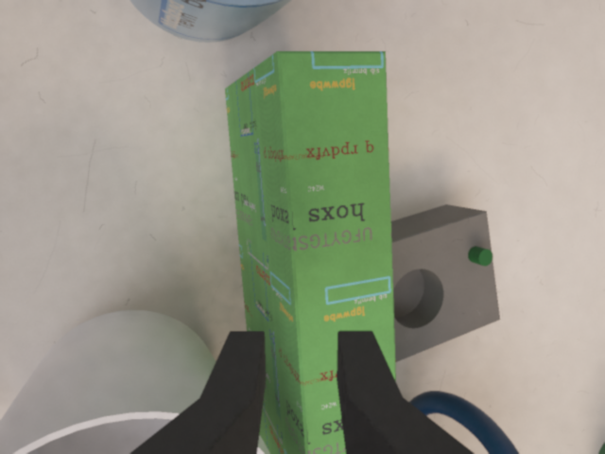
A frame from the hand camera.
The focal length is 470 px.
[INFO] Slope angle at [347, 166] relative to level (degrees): 0
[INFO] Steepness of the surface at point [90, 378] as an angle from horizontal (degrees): 87
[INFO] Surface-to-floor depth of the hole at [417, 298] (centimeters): 1.6
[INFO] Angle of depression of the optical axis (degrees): 69
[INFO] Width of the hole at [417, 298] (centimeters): 2.8
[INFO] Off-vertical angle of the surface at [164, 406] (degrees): 2
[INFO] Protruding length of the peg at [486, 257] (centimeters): 0.8
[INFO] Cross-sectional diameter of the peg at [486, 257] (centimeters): 0.8
